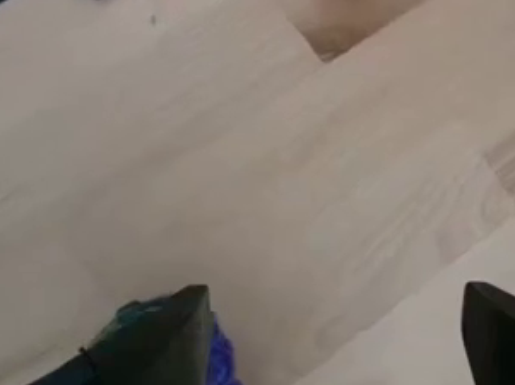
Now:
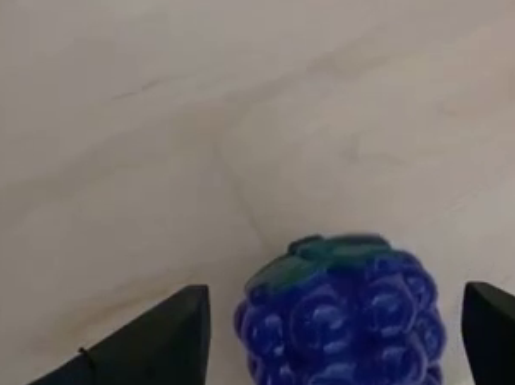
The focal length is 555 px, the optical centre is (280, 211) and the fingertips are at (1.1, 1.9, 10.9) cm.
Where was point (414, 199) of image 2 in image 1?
[234, 251]
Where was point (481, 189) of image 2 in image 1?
[287, 234]
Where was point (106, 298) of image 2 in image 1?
out of view
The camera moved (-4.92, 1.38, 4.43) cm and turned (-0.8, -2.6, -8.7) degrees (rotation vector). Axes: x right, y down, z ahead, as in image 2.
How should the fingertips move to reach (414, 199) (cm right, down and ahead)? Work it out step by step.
In image 1: (234, 251)
Lens distortion: small
With the camera's turn undone = (234, 251) rotated by (0.8, 2.6, 8.7) degrees = (254, 238)
Disparity in x = 254 - 414 = -160 px
Pixels from centre = 254 - 280 = -26 px
Depth = (focal length * move right - pixels from centre * move ahead) / disparity = (555 * (-4.92) - (-26) * 4.43) / (-160) = (-2730.6 - (-115.18)) / (-160) = -2615.42 / (-160) = 16.3 cm
Right of the camera = (x - centre x) * depth / focal length = (414 - 280) * 16.3 / 555 = 3.9 cm
Down from the camera = (y - centre y) * depth / focal length = (199 - 211) * 16.3 / 555 = -0.4 cm
From the fingertips = (right, down, depth) - fingertips = (3.9, -0.4, 16.3) - (1.1, 1.9, 10.9) = (2.8, -2.3, 5.4) cm
Between the fingers? no
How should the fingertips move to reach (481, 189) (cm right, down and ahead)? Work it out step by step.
In image 1: (287, 234)
Lens distortion: small
With the camera's turn undone = (287, 234) rotated by (0.8, 2.6, 8.7) degrees = (309, 229)
Disparity in x = 309 - 481 = -172 px
Pixels from centre = 309 - 280 = 29 px
Depth = (focal length * move right - pixels from centre * move ahead) / disparity = (555 * (-4.92) - 29 * 4.43) / (-172) = (-2730.6 - 128.47) / (-172) = -2859.07 / (-172) = 16.6 cm
Right of the camera = (x - centre x) * depth / focal length = (481 - 280) * 16.6 / 555 = 6.0 cm
Down from the camera = (y - centre y) * depth / focal length = (189 - 211) * 16.6 / 555 = -0.7 cm
From the fingertips = (right, down, depth) - fingertips = (6.0, -0.7, 16.6) - (1.1, 1.9, 10.9) = (4.9, -2.6, 5.7) cm
Between the fingers? no
